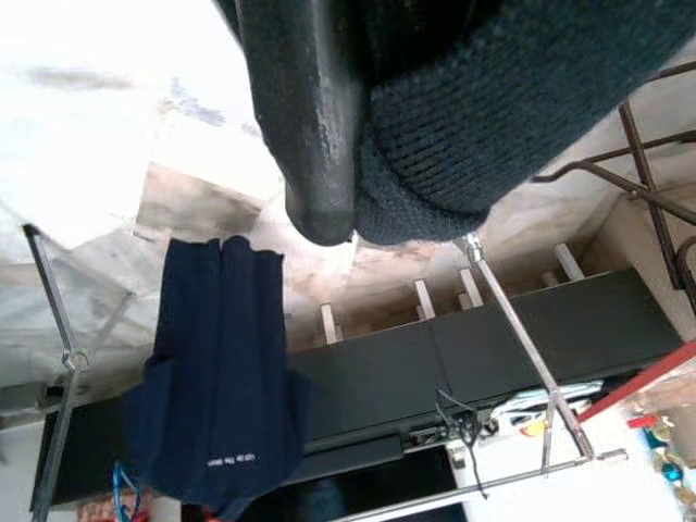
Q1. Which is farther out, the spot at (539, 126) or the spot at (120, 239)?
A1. That's the spot at (120, 239).

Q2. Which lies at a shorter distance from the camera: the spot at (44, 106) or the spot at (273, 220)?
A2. The spot at (44, 106) is the nearer one.

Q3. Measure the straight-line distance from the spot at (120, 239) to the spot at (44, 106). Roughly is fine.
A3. Roughly 43 centimeters in a straight line.

